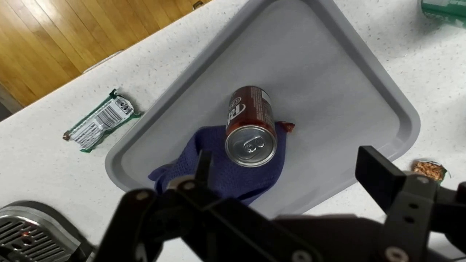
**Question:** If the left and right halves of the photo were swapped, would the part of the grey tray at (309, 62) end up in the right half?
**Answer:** no

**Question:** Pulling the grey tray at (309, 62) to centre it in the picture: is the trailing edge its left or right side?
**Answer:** right

